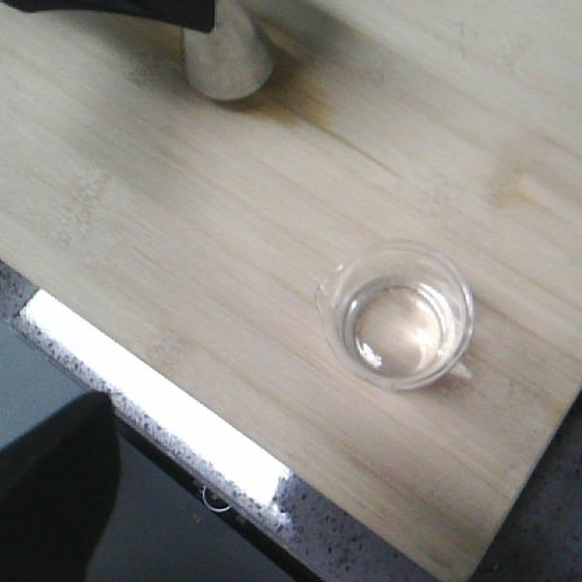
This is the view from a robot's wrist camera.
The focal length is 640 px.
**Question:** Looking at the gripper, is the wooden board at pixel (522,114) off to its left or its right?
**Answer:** right

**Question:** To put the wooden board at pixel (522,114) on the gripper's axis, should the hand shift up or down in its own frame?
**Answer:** up

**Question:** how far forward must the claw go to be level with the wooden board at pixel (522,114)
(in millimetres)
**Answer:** 189

